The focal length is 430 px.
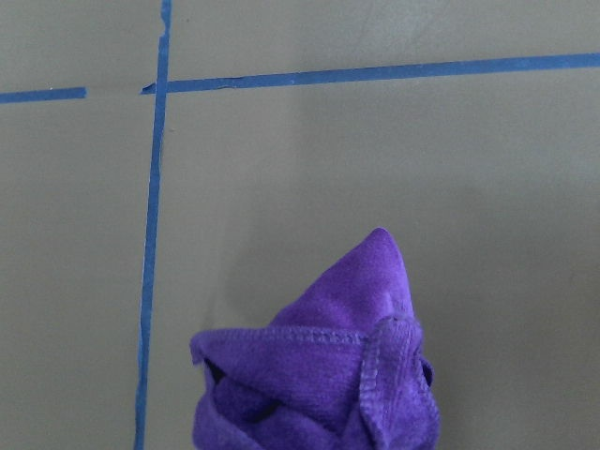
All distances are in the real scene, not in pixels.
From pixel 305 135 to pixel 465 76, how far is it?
4.99 inches

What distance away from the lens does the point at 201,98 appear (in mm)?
361

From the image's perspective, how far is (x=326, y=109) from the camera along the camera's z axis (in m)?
0.339

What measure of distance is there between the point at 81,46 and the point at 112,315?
241 mm

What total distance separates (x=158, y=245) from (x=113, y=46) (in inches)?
7.21

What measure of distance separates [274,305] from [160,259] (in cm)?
10.2

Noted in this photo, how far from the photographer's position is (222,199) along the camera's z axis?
348 mm

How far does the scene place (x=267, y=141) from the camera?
0.346m

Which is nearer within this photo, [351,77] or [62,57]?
[351,77]

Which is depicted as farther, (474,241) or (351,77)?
(351,77)

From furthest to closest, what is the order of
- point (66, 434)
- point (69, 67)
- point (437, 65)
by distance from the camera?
point (69, 67), point (66, 434), point (437, 65)

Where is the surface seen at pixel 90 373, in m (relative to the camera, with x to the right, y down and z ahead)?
(-0.173, 0.123, 0.356)

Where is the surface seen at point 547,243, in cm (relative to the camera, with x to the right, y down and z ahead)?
(17.1, 1.4, 30.0)

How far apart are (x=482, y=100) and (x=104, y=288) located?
33.2cm

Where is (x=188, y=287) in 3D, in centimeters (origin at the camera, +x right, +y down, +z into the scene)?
(-9.0, 5.1, 34.7)

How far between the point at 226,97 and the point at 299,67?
6.4 centimetres

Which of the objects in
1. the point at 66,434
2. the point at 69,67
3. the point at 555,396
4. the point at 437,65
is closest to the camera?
the point at 555,396

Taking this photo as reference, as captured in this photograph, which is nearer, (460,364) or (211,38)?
(460,364)

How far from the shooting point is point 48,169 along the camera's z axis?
1.258 ft

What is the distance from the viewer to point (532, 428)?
291mm

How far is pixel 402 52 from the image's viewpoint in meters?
0.332

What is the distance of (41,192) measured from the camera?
382mm

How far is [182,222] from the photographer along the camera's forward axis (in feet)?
1.159
